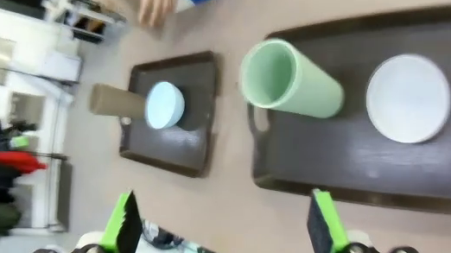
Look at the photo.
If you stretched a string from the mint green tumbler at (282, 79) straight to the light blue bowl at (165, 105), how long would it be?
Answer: Approximately 35.0 centimetres.
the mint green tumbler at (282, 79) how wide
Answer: Approximately 7.5 centimetres.
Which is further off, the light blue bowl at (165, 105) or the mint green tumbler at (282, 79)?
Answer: The light blue bowl.
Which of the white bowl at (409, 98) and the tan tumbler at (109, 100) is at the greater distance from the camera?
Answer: The tan tumbler.
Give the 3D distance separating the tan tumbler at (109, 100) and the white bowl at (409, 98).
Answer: Approximately 66.7 centimetres.
